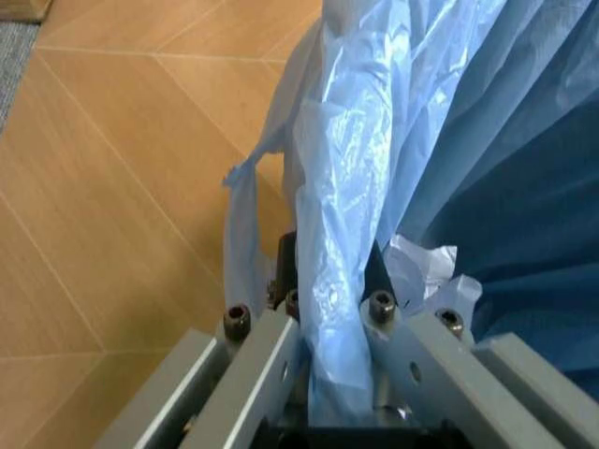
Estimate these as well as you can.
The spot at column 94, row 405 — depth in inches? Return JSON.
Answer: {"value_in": 13.3}
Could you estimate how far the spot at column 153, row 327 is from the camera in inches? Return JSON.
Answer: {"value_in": 14.7}
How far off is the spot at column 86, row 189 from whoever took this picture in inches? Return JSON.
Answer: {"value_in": 17.1}
